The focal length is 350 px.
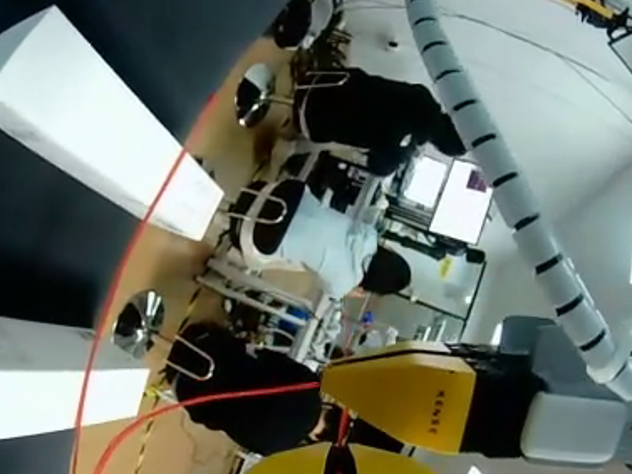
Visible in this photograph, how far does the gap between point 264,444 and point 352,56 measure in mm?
2882

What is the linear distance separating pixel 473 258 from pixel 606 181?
1.61 m

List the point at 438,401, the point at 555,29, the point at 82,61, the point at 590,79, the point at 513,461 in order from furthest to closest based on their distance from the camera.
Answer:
the point at 513,461, the point at 590,79, the point at 555,29, the point at 82,61, the point at 438,401

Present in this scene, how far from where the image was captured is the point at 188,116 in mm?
432

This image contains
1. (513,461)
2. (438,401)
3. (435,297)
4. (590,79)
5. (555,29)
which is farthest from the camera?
(435,297)

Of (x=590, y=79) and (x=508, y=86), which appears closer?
(x=590, y=79)

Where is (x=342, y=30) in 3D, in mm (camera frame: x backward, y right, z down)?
(-2262, 164, -1516)

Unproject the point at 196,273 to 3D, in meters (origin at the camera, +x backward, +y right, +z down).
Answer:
(-1.965, -0.691, 0.197)

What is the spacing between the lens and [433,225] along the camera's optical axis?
230.5 cm

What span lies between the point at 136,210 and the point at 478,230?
7.216 ft

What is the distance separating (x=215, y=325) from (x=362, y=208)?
129.6cm

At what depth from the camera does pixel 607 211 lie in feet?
7.91

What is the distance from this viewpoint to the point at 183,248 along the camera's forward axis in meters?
1.78

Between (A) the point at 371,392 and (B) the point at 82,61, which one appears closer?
(A) the point at 371,392

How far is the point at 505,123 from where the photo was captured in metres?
2.68

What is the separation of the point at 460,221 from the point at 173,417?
2388mm

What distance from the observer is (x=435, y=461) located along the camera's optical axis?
4.04 metres

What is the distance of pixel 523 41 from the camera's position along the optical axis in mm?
1811

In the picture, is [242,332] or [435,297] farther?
[435,297]

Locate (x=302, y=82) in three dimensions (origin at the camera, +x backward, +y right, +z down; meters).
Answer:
(-1.607, -0.074, -0.754)

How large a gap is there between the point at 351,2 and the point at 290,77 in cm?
79.8

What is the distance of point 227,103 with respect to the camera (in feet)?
5.55

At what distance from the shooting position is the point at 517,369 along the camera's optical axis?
0.09 m
